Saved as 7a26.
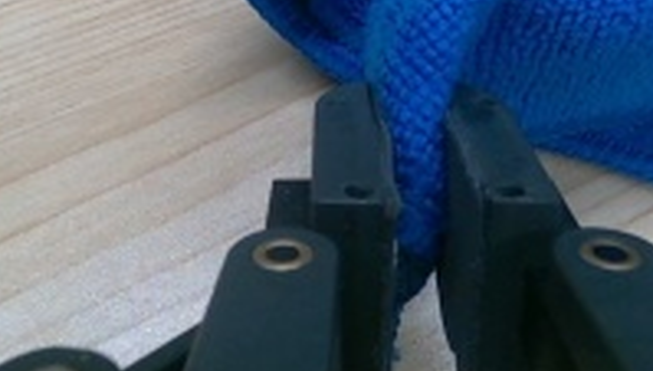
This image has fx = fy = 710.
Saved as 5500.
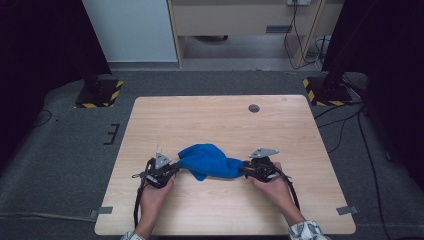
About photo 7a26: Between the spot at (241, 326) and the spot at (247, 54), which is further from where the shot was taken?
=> the spot at (247, 54)
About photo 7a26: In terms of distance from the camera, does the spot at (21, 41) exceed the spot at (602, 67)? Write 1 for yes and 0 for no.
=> 1
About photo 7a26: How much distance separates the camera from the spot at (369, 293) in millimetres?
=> 79 mm
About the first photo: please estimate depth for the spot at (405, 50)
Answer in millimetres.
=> 96 mm
